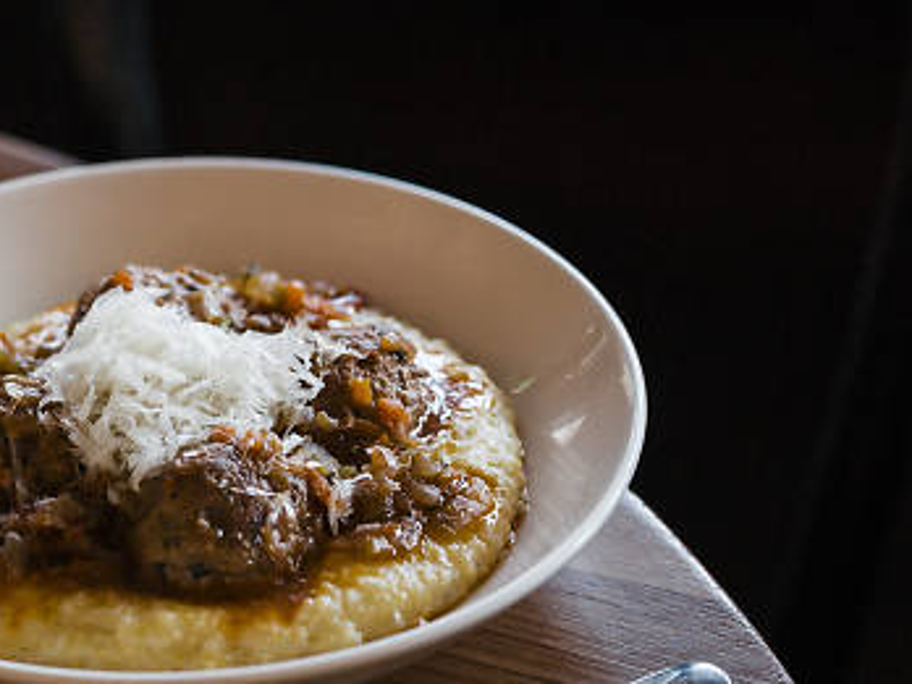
Question: I want to know how far the soft polenta is from the camera.
Answer: 599 millimeters

Question: If you measured the grated parmigiano cheese with a tape, what would you get along its longest side?
Answer: 53 millimeters

